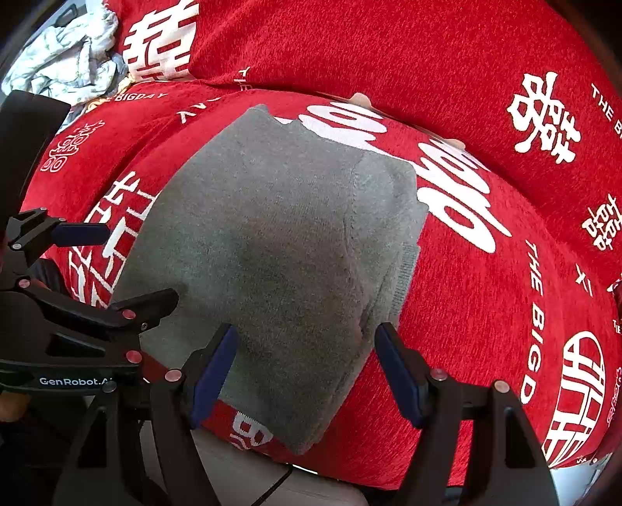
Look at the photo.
Query: Say the depth of point (x=344, y=308).
Result: ~0.138 m
Query: How far away does point (x=418, y=167) sit from the point where this was shot?
Result: ~0.279 m
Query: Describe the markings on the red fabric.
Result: It is printed with white Chinese-style characters, English lettering and round emblems.
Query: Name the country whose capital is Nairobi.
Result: Kenya
Query: dist point (x=322, y=316) to the grey knit garment at (x=272, y=249)?
Result: ~0.053 m
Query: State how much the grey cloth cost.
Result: Can't tell from the photo
Query: For this image, determine the depth of the grey knit garment at (x=272, y=249).
Result: ~0.155 m
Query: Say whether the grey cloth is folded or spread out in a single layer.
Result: Folded
